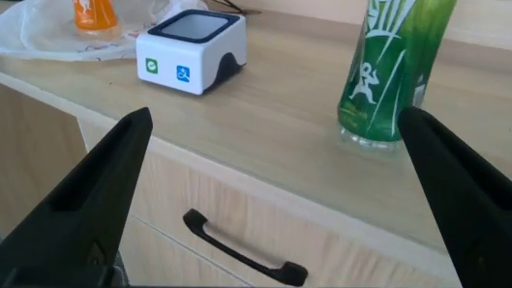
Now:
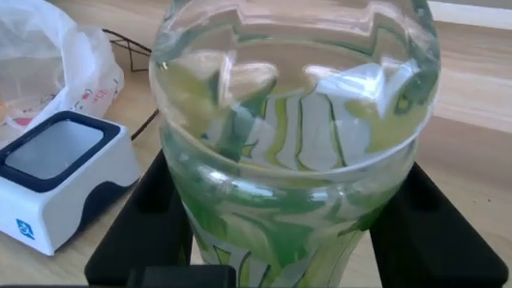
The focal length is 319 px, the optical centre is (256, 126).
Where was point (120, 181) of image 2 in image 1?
[238, 58]
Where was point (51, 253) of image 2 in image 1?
[200, 92]
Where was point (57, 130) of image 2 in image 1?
[189, 19]
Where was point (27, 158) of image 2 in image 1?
[176, 31]
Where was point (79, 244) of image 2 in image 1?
[216, 93]
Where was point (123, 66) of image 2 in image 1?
hidden
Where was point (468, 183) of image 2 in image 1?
out of view
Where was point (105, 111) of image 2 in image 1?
hidden
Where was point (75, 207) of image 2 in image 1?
[215, 63]
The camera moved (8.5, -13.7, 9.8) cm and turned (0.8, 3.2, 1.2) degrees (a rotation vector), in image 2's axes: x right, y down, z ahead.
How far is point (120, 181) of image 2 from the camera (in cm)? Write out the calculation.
In image 1: (238, 58)
Lens distortion: small
Without the rotation = (238, 58) rotated by (-0.8, -3.2, -1.2) degrees = (219, 63)
Shift in y = 63 − 181 = -118 px
Pixels from centre = 63 − 126 = -63 px
Depth = (focal length × move down − pixels from centre × move ahead) / shift = (319 × (-13.7) − (-63) × 9.8) / (-118) = (-4370.3 − (-617.4)) / (-118) = -3752.9 / (-118) = 31.8 cm
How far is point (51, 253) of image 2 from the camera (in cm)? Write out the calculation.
In image 1: (200, 92)
Lens distortion: small
Without the rotation = (200, 92) rotated by (-0.8, -3.2, -1.2) degrees = (181, 98)
Shift in y = 98 − 253 = -155 px
Pixels from centre = 98 − 126 = -28 px
Depth = (focal length × move down − pixels from centre × move ahead) / shift = (319 × (-13.7) − (-28) × 9.8) / (-155) = (-4370.3 − (-274.4)) / (-155) = -4095.9 / (-155) = 26.4 cm
